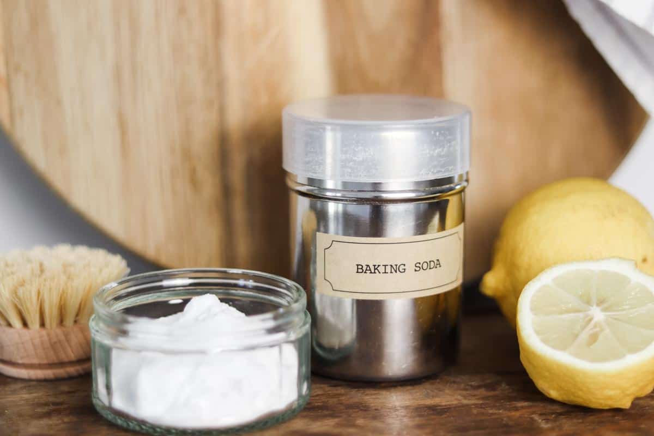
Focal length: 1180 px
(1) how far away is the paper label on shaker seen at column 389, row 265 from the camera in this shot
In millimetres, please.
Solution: The paper label on shaker seen at column 389, row 265 sits 447 millimeters from the camera.
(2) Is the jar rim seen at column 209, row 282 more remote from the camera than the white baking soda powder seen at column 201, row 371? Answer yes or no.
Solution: yes
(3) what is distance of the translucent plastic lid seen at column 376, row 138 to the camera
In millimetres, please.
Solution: Seen from the camera, the translucent plastic lid seen at column 376, row 138 lies at a depth of 439 millimeters.
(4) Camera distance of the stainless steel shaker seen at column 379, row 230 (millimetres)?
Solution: Measured from the camera, the stainless steel shaker seen at column 379, row 230 is 445 millimeters away.
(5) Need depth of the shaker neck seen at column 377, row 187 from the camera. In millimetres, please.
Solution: The range from the camera to the shaker neck seen at column 377, row 187 is 441 millimeters.
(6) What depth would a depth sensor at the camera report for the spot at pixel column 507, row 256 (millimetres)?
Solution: The camera is separated from the spot at pixel column 507, row 256 by 490 millimeters.
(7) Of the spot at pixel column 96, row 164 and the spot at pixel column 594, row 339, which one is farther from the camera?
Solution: For the spot at pixel column 594, row 339 versus the spot at pixel column 96, row 164, the deeper object is the spot at pixel column 96, row 164.
